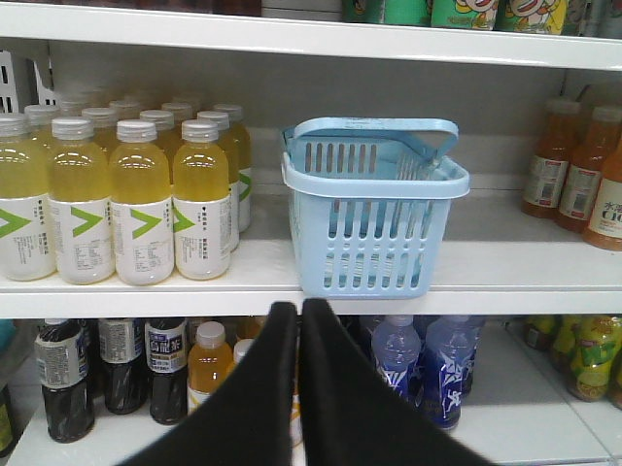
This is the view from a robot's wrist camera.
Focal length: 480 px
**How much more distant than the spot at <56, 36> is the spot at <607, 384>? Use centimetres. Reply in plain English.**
About 40.7 cm further away.

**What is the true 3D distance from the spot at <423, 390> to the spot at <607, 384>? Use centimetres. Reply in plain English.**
My estimate is 35.1 cm.

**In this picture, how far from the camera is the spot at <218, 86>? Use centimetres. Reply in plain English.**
It's about 83.3 cm away.

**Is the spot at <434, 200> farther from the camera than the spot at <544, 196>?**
no

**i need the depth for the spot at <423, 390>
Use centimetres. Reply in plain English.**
The depth is 77.3 cm.

